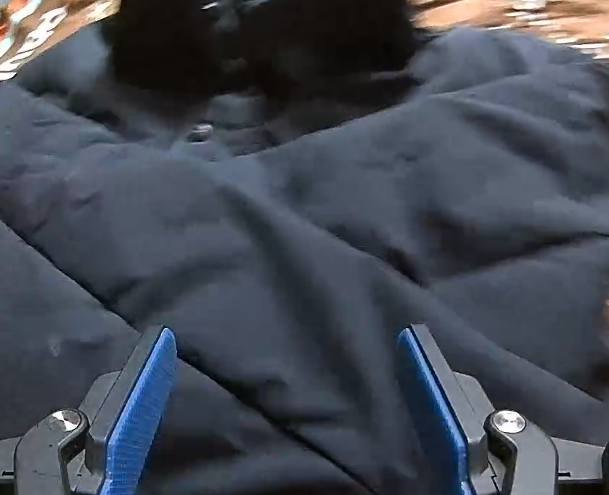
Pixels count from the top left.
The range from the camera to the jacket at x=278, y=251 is 191 mm.
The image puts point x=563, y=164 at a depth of 185 mm.
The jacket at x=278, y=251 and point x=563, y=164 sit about 140 mm from each other.
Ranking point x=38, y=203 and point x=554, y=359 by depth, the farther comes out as point x=38, y=203.
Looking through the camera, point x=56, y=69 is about 314 mm away.
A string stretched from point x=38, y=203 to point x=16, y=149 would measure 74 mm.
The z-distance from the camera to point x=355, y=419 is 158 mm.
